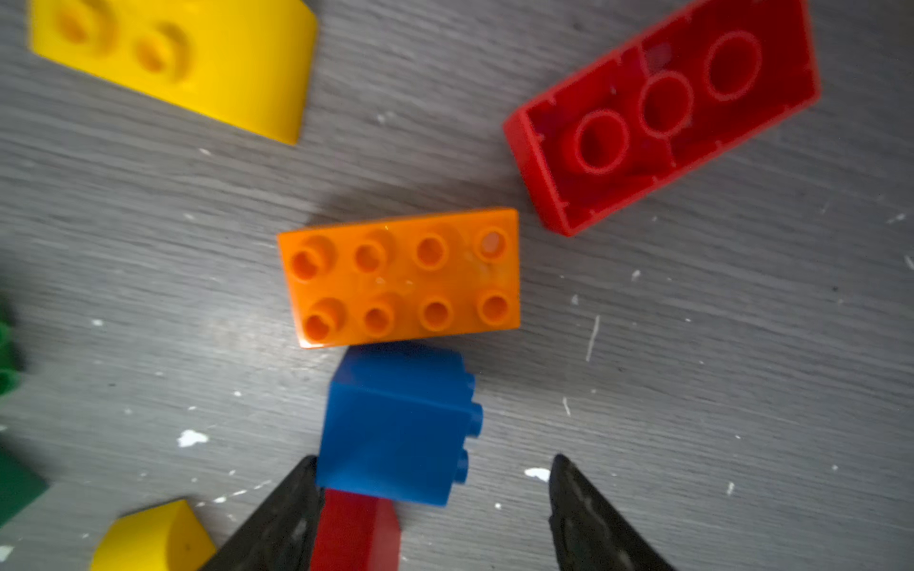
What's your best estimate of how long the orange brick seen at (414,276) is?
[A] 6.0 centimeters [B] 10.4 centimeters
A

